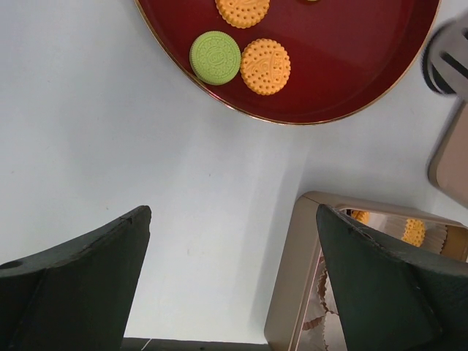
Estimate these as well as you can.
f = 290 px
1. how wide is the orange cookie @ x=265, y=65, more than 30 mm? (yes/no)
yes
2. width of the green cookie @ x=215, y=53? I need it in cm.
4 cm
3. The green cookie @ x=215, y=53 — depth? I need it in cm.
24 cm
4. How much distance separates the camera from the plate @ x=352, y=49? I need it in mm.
285 mm
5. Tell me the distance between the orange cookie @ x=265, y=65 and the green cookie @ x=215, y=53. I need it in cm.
5 cm
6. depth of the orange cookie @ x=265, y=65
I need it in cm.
26 cm
